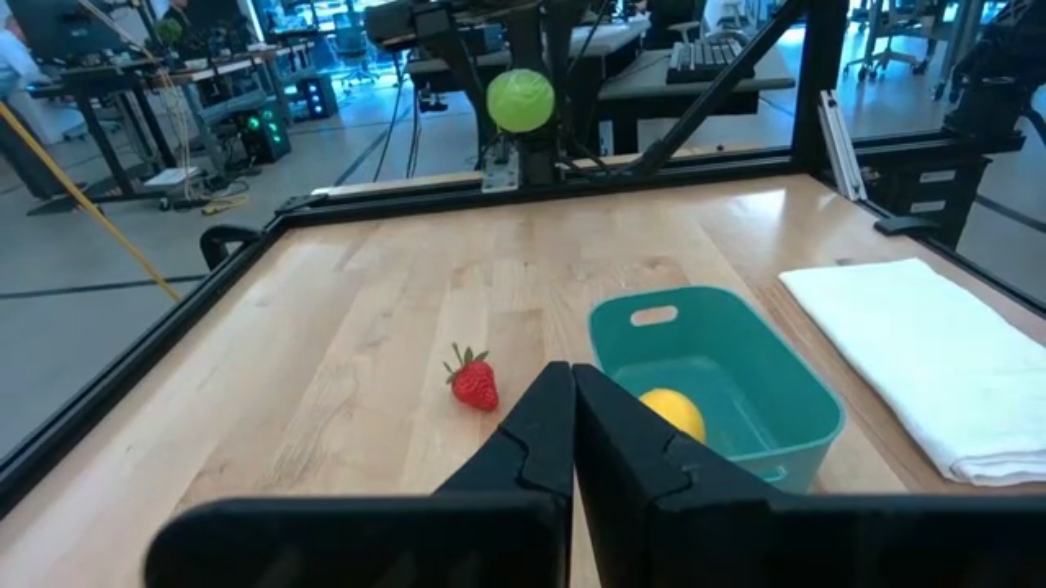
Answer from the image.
### If the image is revealed gradually from the bottom up, which of the small red strawberry @ (474,386) or the green ball appears first?
the small red strawberry

### If I want to set a napkin beside the lemon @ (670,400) on the side away from the small red strawberry @ (474,386), which side of the lemon is that in the image, right or left?
right

### If you index the photo as a matrix with rows counted from the top, does the small red strawberry @ (474,386) sit in an earlier row than the green ball?
no

### Numbering the items starting from the image's left edge, which gets number 1, the lemon or the small red strawberry @ (474,386)?
the small red strawberry

